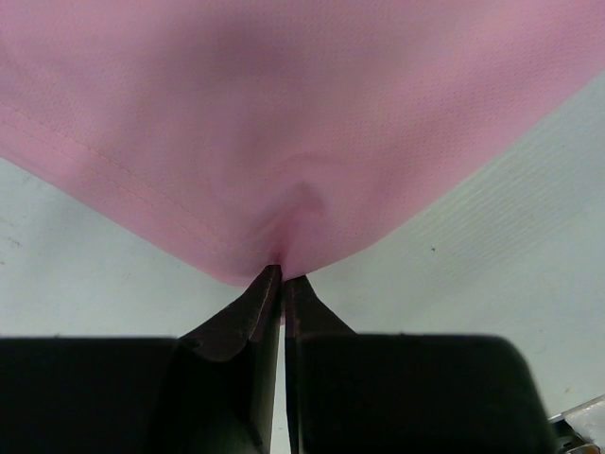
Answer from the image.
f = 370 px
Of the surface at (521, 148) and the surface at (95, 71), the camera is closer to the surface at (95, 71).
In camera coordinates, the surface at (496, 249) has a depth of 162 millimeters.
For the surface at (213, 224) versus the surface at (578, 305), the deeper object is the surface at (578, 305).
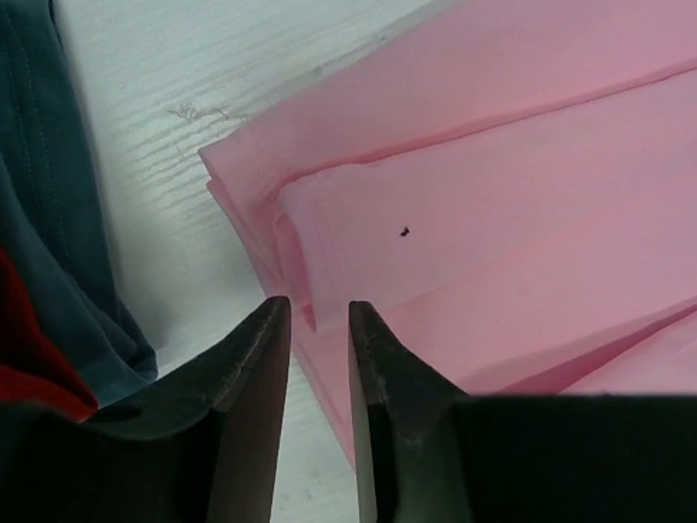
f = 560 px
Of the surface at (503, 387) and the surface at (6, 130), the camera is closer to the surface at (6, 130).
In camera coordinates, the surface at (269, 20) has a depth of 196 millimeters.
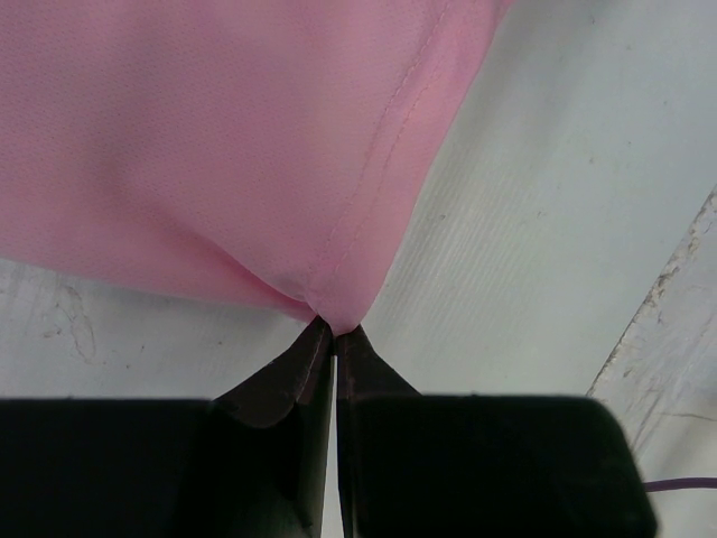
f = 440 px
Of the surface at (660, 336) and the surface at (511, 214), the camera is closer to the surface at (511, 214).
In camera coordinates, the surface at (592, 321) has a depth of 256 millimeters.
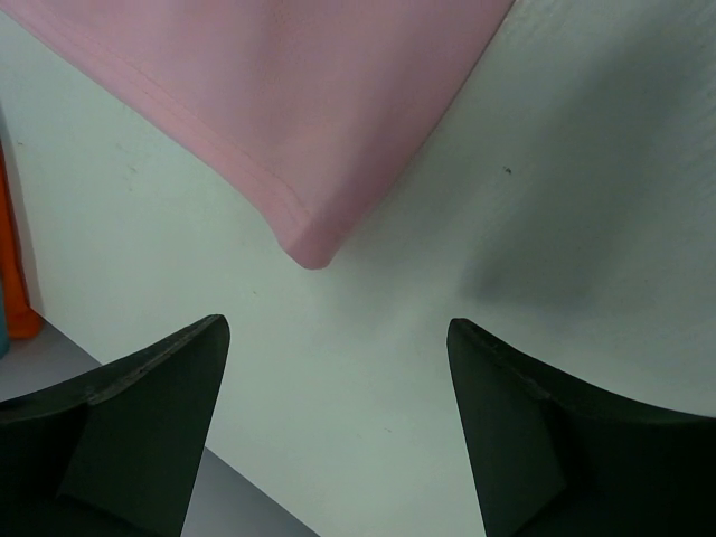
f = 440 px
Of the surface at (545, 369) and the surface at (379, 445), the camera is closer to the surface at (545, 369).
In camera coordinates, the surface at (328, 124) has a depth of 144 millimeters.
